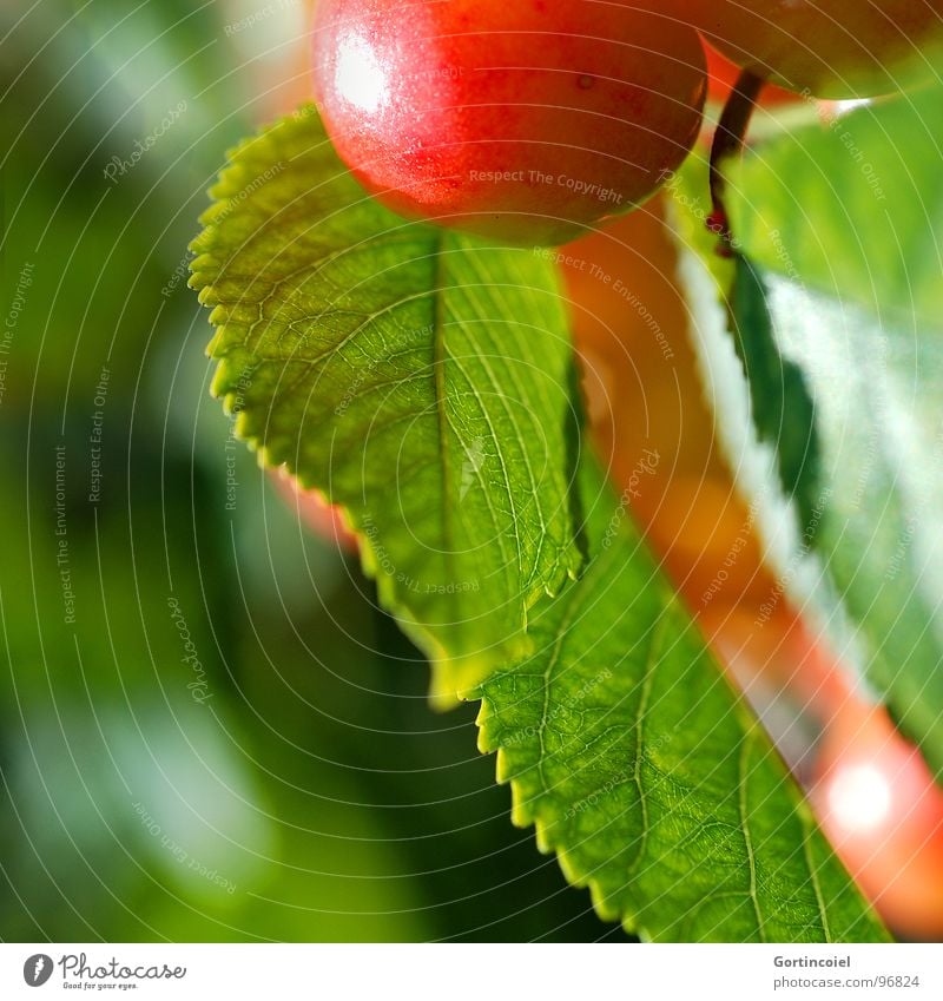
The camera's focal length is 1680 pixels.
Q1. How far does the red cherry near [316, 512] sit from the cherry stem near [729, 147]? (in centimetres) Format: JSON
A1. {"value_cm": 4.6}

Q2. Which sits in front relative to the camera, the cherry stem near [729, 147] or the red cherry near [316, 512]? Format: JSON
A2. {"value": "cherry stem"}

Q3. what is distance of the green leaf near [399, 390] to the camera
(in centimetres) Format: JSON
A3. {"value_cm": 9.6}

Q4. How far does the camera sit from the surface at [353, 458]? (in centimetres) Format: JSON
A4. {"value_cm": 9.4}

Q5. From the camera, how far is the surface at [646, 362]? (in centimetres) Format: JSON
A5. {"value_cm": 11.2}

